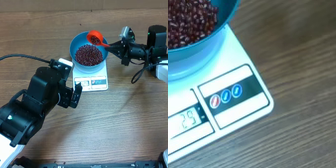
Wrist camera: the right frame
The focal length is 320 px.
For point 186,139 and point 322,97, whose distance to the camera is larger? Point 322,97.
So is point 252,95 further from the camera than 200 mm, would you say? Yes.
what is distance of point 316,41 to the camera 451 mm.
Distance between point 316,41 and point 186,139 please 217 mm.
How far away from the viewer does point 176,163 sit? 348 mm.
